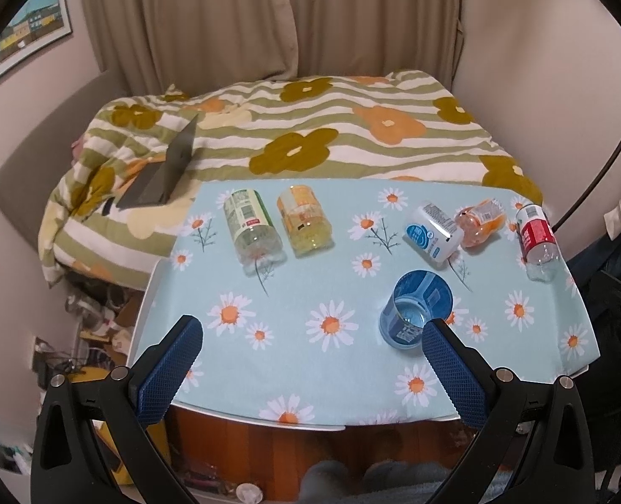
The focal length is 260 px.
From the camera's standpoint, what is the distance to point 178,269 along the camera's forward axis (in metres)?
0.373

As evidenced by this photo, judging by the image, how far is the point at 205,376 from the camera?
28.2 cm

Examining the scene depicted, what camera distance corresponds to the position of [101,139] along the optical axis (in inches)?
28.88

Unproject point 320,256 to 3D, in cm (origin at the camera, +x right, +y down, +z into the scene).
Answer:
(1.4, 0.6, 37.4)

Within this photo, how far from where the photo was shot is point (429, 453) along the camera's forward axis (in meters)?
0.714

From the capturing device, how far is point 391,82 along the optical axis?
1.185m

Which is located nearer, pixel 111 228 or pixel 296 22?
pixel 111 228

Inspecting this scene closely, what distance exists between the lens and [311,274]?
35.8cm

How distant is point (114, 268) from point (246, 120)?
78.0 centimetres

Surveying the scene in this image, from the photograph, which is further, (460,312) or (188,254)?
(188,254)

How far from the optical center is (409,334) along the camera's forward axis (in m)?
0.253

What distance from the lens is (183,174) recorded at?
829 millimetres

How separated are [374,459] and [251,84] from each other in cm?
186.5

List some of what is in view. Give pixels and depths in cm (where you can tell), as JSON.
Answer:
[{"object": "laptop", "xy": [167, 172], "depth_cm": 66.6}, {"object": "clear blue cup", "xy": [416, 309]}, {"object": "daisy tablecloth", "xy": [315, 290], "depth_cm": 34.5}]

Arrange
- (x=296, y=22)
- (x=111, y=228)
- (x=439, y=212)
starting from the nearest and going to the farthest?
(x=439, y=212) → (x=111, y=228) → (x=296, y=22)

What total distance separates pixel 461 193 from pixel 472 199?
2.7 centimetres

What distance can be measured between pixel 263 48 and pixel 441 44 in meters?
1.061

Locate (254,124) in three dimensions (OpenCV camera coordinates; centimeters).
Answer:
(-23.1, -51.9, 95.9)
